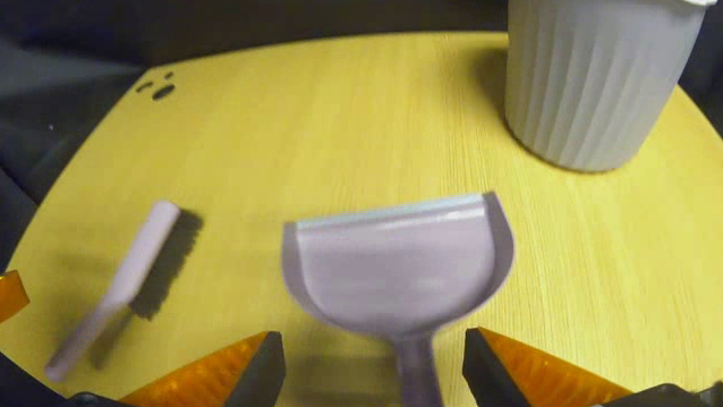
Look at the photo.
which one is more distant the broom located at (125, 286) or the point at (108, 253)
The point at (108, 253)

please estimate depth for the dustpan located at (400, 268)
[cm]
31.2 centimeters

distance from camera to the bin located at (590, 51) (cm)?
22.5 centimeters

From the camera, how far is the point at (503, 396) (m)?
0.098 meters

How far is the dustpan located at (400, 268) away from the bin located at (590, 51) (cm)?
26.6 centimeters

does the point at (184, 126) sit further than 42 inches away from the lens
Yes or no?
No

